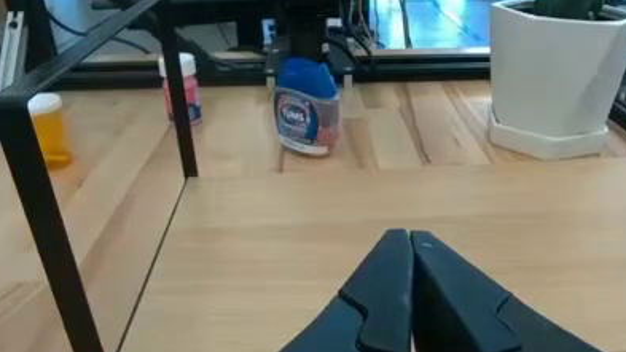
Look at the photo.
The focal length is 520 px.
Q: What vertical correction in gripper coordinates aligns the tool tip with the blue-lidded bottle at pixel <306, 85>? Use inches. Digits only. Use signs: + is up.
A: -1.9
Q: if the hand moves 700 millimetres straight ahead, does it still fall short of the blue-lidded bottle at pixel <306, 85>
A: no
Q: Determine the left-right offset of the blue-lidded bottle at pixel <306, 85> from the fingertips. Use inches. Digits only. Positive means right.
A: -2.6
